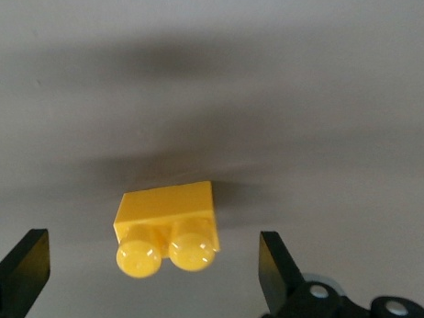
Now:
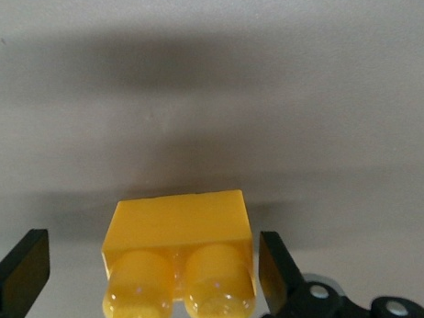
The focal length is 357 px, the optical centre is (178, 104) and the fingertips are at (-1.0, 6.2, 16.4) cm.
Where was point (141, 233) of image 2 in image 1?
[141, 214]
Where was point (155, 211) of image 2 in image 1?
[149, 198]
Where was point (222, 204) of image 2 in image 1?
[196, 192]
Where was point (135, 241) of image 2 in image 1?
[137, 219]
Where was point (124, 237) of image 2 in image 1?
[128, 216]
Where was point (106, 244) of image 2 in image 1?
[116, 221]
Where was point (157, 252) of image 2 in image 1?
[152, 225]
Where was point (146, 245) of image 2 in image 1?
[144, 221]
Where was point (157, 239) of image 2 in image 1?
[151, 216]
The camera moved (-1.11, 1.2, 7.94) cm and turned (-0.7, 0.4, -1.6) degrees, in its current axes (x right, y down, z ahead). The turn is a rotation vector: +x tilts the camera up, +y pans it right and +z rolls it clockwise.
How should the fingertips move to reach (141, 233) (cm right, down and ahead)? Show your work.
Same point in image 1: (141, 214)
Lens distortion: small
With the camera's turn undone = (141, 214) rotated by (0.7, -0.4, 1.6) degrees = (136, 208)
Shift in y = 208 − 233 = -25 px
Pixels from centre = 208 − 104 = 104 px
Depth = (focal length × move down − pixels from centre × move ahead) / shift = (357 × 1.2 − 104 × 7.94) / (-25) = (428.4 − 825.76) / (-25) = -397.36 / (-25) = 15.9 cm
Right of the camera = (x − centre x) × depth / focal length = (141 − 178) × 15.9 / 357 = -1.6 cm
Down from the camera = (y − centre y) × depth / focal length = (233 − 104) × 15.9 / 357 = 5.7 cm
From the fingertips = (right, down, depth) − fingertips = (-1.6, 5.7, 15.9) − (-1.0, 6.2, 16.4) = (-0.6, -0.5, -0.5) cm
Would the fingertips close on that exact spot? yes
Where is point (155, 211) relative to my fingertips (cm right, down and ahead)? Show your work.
Same point in image 1: (149, 198)
Lens distortion: small, but the shift is too small to rely on once the turn is undone
Estimated depth ≈ 16.6 cm
Right of the camera = (x − centre x) × depth / focal length = (155 − 178) × 16.6 / 357 = -1.1 cm
Down from the camera = (y − centre y) × depth / focal length = (211 − 104) × 16.6 / 357 = 5.0 cm
From the fingertips = (right, down, depth) − fingertips = (-1.1, 5.0, 16.6) − (-1.0, 6.2, 16.4) = (-0.1, -1.2, 0.2) cm
Would the fingertips close on that exact spot? maybe
